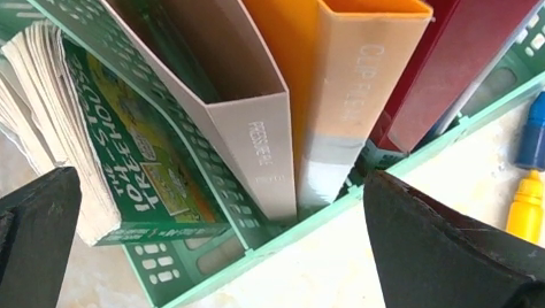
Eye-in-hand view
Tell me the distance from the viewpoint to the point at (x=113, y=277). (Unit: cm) Roughly 45.2 cm.
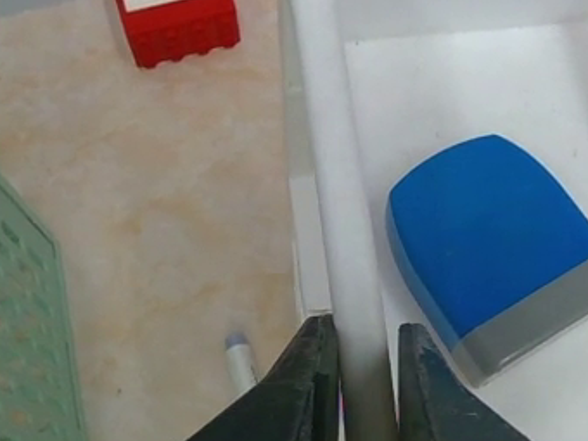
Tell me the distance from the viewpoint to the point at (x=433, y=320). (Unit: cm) Roughly 17.7 cm.
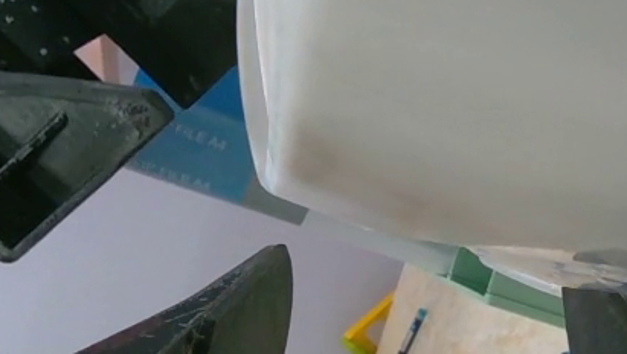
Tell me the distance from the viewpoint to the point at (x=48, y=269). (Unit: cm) Roughly 96.7 cm.
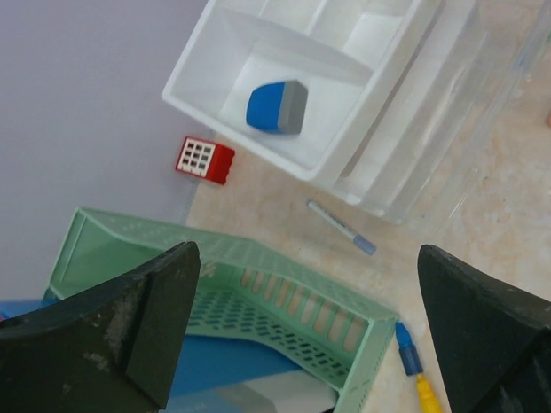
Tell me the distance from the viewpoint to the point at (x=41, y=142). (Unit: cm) Roughly 53.4 cm.
